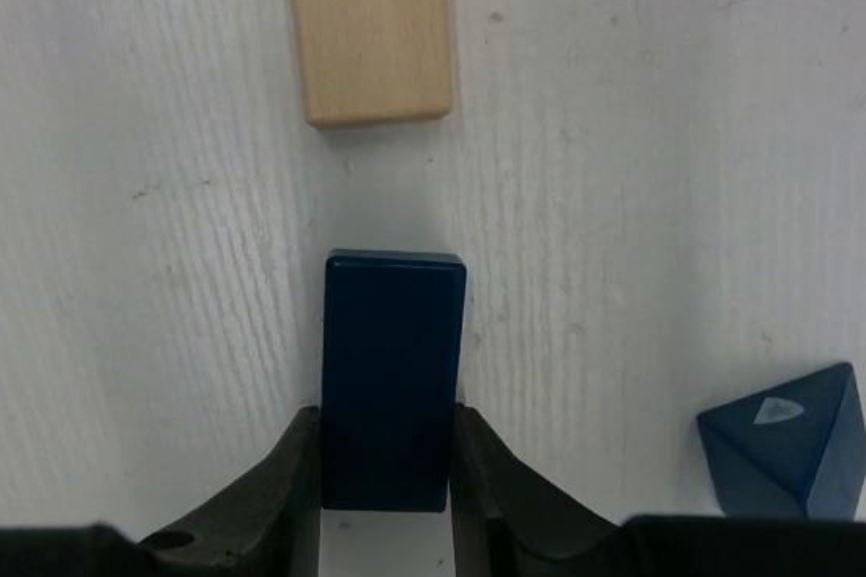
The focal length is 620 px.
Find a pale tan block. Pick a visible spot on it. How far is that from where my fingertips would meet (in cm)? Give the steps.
Where the fingertips would meet: at (393, 406), depth ~ 14.9 cm
Pale tan block: at (368, 30), depth ~ 12.0 cm
Forward = object depth - fingertip depth = 12.0 - 14.9 = -2.9 cm
Right of the fingertips ~ -0.5 cm
Down from the fingertips ~ -7.6 cm
Total distance = sqrt(forward**2 + right**2 + down**2) = sqrt((-2.9)**2 + (-0.5)**2 + (-7.6)**2) = 8.1 cm
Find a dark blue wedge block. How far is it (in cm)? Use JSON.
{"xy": [784, 456], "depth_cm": 13.4}
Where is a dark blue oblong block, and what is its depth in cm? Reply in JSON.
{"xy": [390, 377], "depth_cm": 13.4}
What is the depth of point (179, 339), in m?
0.144
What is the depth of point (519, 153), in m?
0.137
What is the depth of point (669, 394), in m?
0.153
